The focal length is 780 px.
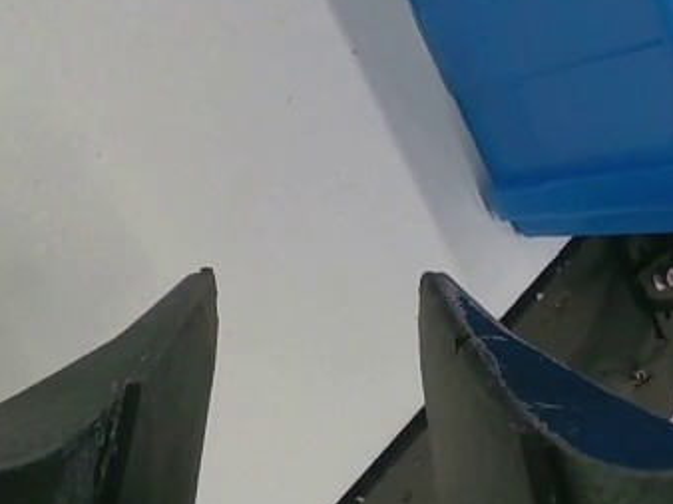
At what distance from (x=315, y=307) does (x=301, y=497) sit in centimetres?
6.7

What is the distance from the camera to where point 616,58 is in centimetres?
27.3

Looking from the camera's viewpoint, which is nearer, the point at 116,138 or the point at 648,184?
the point at 116,138

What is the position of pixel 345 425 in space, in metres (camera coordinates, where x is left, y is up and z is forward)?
(-0.003, -0.064, 0.294)

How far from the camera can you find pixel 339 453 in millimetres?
292

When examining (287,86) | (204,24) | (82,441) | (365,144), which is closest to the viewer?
(82,441)

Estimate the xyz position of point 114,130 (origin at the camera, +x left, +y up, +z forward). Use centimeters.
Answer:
(7.0, 3.8, 24.0)

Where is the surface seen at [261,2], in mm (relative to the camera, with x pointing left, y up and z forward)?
(27, 91, 278)

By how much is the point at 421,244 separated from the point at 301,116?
7.6 centimetres

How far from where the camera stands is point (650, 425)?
0.08m

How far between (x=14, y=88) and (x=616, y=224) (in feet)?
0.76

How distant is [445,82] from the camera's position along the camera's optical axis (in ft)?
1.11

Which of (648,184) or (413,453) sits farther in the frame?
(413,453)

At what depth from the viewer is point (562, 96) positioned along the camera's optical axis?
0.982 feet

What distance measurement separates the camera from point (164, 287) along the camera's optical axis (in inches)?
9.83

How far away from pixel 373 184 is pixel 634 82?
10.3cm

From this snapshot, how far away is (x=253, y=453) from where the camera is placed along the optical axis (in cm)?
26.8

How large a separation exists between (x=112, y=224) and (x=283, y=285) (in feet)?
0.22

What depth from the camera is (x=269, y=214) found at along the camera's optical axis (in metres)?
0.28

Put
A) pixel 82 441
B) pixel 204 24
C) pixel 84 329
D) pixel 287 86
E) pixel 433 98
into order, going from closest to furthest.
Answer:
pixel 82 441
pixel 84 329
pixel 204 24
pixel 287 86
pixel 433 98

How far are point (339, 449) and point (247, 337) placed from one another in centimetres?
5.8

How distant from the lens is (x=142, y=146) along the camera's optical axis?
0.25 m

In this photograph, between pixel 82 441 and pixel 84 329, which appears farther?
pixel 84 329
